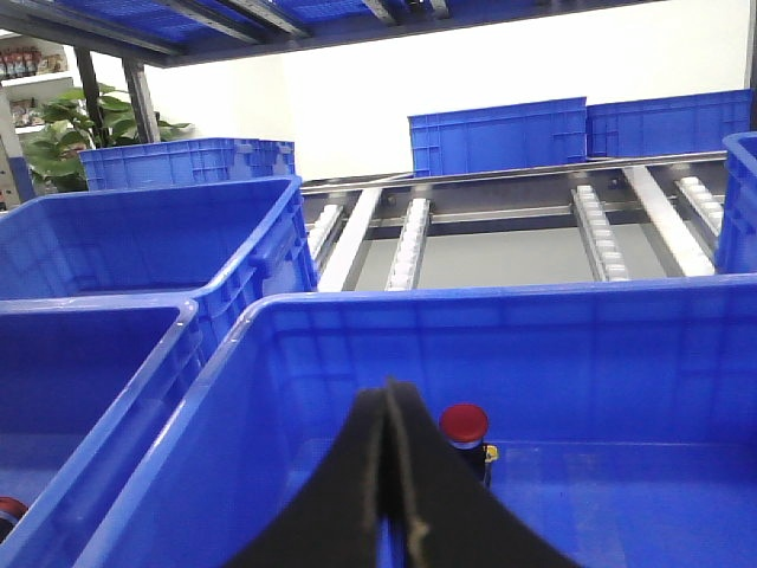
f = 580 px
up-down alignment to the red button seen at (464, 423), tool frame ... Down 20.5 centimetres.
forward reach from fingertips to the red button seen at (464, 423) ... 29.5 centimetres.
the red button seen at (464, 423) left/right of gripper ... Right.
